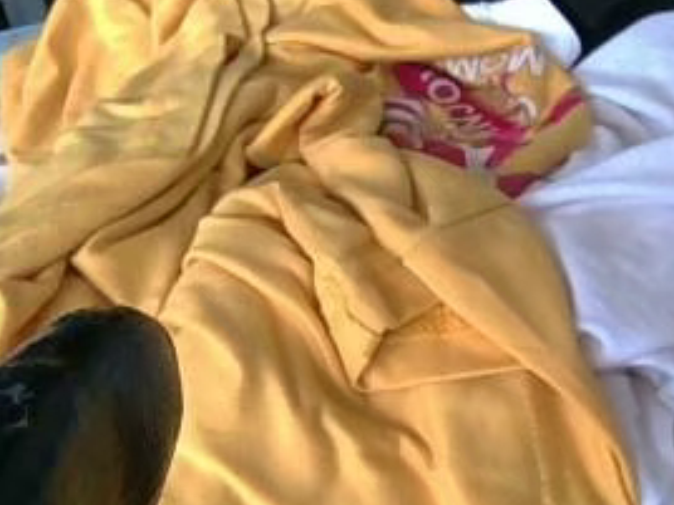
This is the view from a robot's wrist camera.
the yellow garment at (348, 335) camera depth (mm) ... 210
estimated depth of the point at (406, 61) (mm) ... 315
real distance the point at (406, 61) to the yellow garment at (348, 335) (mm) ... 130
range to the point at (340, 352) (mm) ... 212
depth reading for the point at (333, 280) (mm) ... 214
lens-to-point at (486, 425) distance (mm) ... 200
